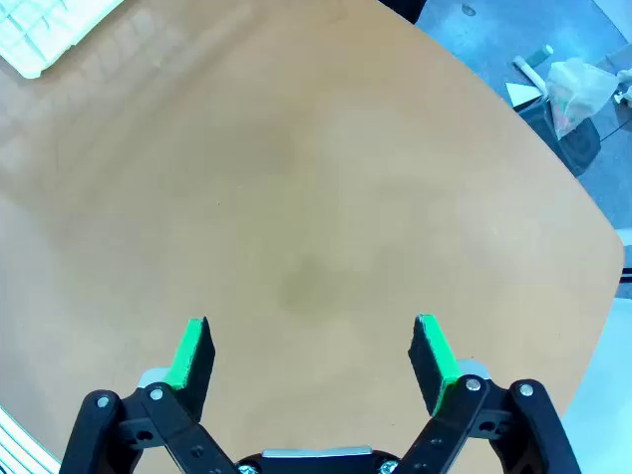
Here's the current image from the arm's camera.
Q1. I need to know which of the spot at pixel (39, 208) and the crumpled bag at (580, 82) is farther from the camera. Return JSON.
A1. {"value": "crumpled bag at (580, 82)"}

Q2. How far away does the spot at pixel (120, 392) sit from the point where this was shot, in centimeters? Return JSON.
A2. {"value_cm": 26.3}

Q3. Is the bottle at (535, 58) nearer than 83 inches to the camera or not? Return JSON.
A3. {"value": true}

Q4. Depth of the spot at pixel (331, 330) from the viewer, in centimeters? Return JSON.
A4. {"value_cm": 30.2}

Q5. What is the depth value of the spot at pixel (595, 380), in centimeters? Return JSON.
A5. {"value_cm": 84.5}

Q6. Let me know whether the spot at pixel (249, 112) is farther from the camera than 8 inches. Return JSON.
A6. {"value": true}

